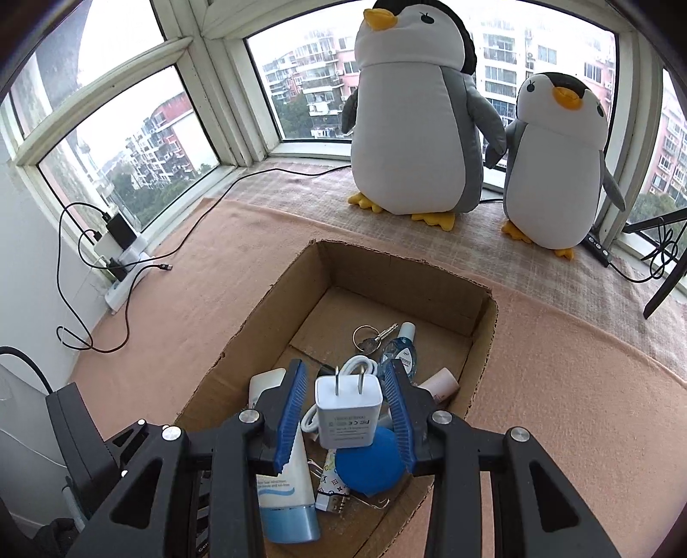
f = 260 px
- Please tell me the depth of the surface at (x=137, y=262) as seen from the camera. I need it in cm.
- Depth: 36.6 centimeters.
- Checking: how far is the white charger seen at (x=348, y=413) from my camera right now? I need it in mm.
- 111 millimeters or so.
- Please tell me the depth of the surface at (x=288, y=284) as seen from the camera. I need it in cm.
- Its depth is about 22.4 centimeters.
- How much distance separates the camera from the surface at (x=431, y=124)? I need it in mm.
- 221 millimeters.
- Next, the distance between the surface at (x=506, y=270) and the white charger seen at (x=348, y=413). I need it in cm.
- 24.1 centimeters
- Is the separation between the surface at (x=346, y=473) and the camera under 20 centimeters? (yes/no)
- Yes
